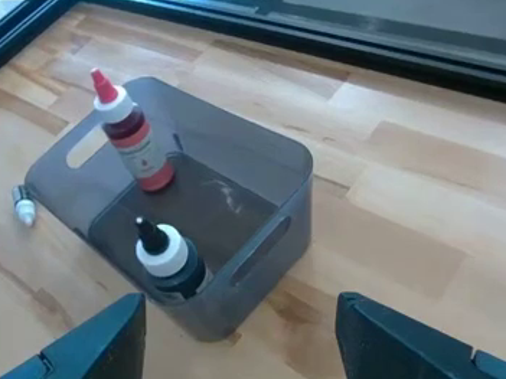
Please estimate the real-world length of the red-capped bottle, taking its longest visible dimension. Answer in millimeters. 115 millimetres end to end.
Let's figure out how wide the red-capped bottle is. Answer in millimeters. 32 millimetres or so.
